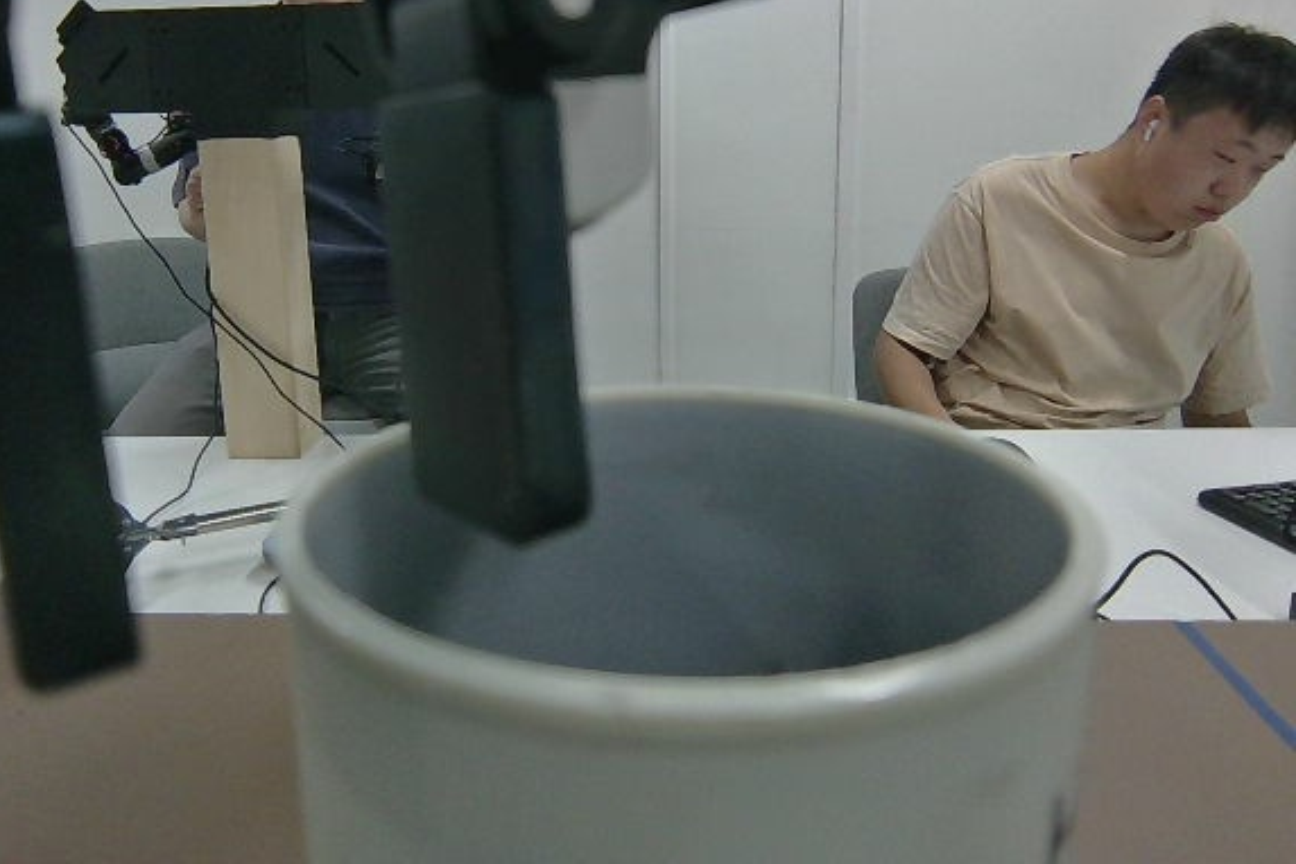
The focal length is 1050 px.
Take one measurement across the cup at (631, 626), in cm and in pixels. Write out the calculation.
Physical size ≈ 7.4 cm
Opposite edges: (292, 626), (1091, 626)
Apparent size = 1091 - 292 = 799 px
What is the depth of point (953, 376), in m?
1.62
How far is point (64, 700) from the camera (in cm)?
59.5
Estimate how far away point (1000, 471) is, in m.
0.12
